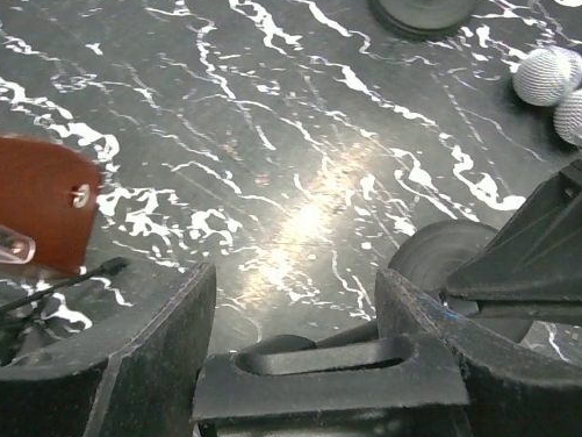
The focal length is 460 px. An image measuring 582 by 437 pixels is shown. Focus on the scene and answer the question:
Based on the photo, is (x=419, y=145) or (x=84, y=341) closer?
(x=84, y=341)

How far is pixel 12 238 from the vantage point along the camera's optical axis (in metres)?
0.31

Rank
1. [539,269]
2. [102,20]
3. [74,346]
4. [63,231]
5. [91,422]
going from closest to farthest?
1. [91,422]
2. [74,346]
3. [539,269]
4. [63,231]
5. [102,20]

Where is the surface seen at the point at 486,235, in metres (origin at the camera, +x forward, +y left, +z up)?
(0.385, -0.167, -0.014)

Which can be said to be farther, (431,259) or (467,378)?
(431,259)

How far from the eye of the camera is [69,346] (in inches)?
3.19

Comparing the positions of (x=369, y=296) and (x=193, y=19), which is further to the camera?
(x=193, y=19)

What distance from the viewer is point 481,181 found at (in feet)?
1.34

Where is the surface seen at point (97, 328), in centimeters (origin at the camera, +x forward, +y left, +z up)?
(9.3, 3.9, -2.2)

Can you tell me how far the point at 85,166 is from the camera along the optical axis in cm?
38.3

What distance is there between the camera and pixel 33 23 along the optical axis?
17.20 inches

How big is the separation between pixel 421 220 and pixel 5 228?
0.32 metres

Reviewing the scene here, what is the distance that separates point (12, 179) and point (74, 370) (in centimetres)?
29.0

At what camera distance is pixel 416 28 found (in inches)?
16.62

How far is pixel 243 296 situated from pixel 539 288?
25.3cm

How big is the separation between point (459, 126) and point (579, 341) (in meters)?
0.22

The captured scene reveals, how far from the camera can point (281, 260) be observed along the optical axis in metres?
0.40

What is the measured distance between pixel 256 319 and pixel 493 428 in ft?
1.11

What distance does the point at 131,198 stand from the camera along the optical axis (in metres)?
0.41

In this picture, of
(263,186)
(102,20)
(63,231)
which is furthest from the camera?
(102,20)

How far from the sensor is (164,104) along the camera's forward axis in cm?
42.2

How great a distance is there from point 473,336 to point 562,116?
1.251 feet

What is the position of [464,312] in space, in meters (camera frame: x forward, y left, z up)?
(0.222, -0.085, -0.046)
